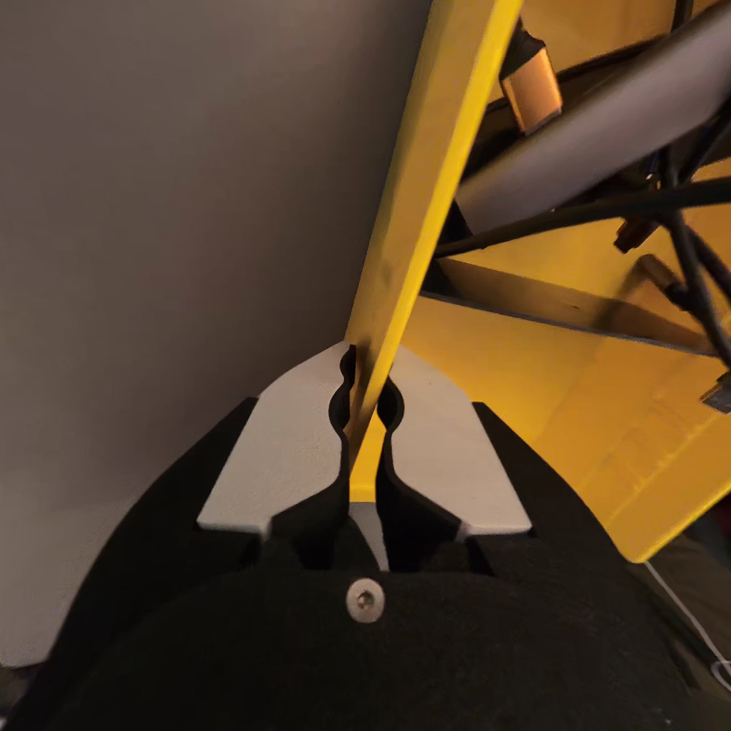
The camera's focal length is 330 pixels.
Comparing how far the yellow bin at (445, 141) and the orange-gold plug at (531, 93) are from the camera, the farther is the orange-gold plug.
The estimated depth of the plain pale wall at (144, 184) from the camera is 14.7 centimetres.
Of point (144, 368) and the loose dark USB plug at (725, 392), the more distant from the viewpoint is point (144, 368).
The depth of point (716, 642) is 34.2 centimetres.
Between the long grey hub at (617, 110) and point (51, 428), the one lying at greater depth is point (51, 428).
